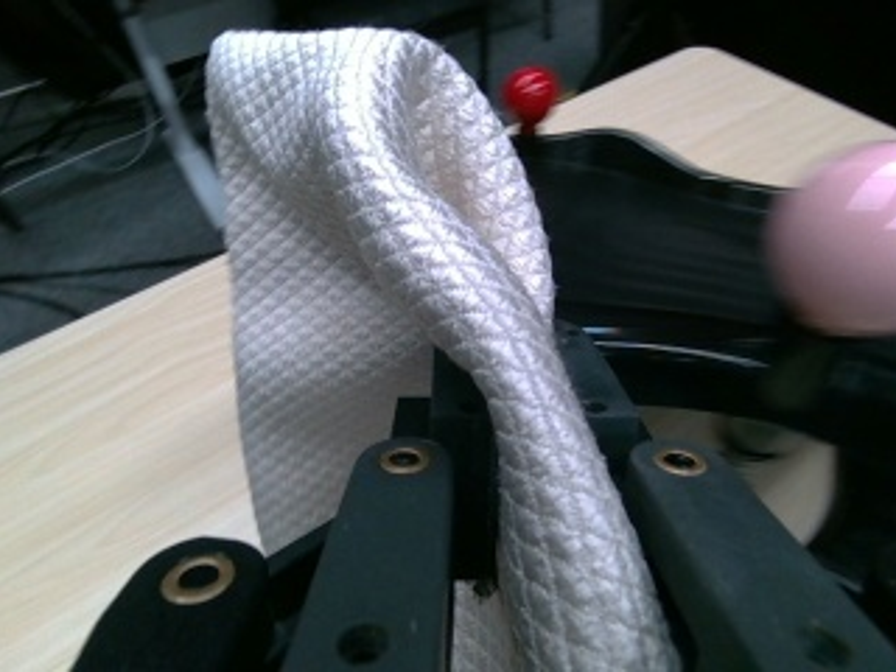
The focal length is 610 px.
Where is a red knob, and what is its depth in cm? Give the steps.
Position in the image: (530, 93)
Endpoints: (512, 118), (547, 68)
Span in pixels = √((547 − 512)² + (118 − 68)²) = 61 px
True span ≈ 3.3 cm
Depth = focal length × true span ÷ span in pixels = 610 × 3.3 ÷ 61 = 33.0 cm
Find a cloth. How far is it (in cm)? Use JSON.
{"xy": [379, 222], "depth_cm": 8.3}
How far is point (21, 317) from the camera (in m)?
1.293
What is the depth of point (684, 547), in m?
0.061
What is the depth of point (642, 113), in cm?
58.0
